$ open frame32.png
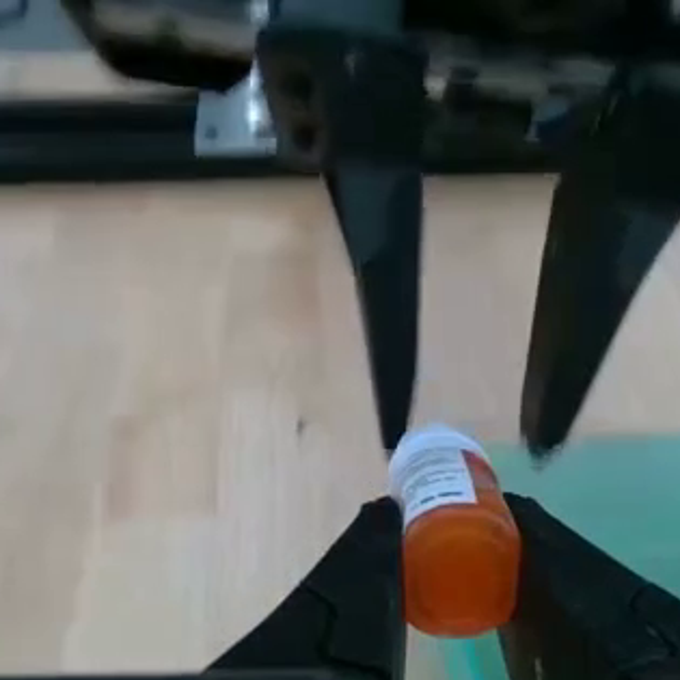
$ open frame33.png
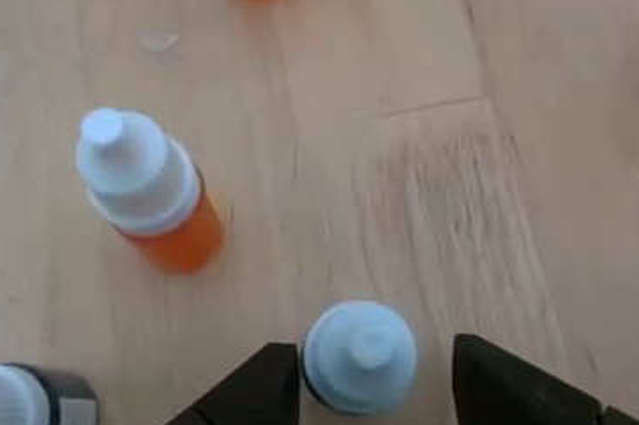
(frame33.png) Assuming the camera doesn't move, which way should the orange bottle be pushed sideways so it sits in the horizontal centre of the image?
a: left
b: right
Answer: b: right
